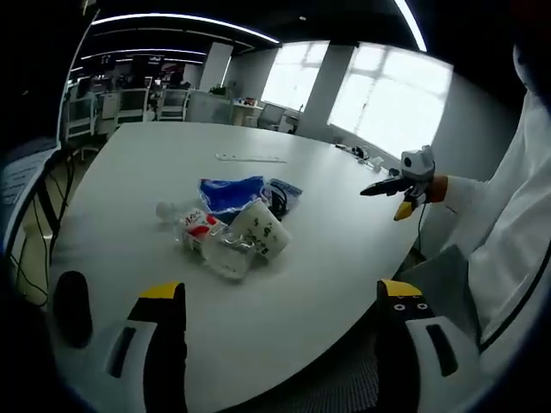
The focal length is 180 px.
| camera-to-spot at column 269, row 104 distance | 10 feet |
| viewer distance to the spot at column 302, row 132 | 11 feet |
| the spot at column 263, row 126 distance from viewpoint | 10 feet |
| distance the spot at column 269, row 104 to the spot at column 268, row 274 | 11 feet |
| the spot at column 386, row 105 distance to camera | 7 feet |
| the spot at column 268, row 274 depth | 1 foot |
